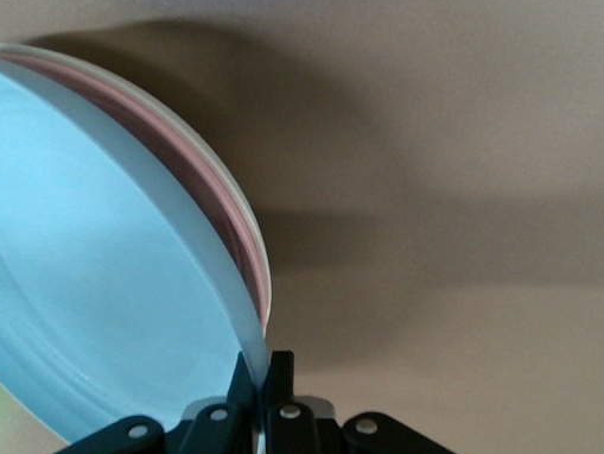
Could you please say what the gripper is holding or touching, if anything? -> The rim of the light blue plate
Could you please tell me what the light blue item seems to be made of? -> It seems to be made of plastic.
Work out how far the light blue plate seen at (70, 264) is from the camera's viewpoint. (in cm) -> 20.5 cm
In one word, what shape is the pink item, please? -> Round
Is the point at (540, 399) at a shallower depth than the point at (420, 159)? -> no
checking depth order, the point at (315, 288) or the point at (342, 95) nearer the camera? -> the point at (342, 95)
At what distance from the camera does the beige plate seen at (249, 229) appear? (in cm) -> 17.1 cm
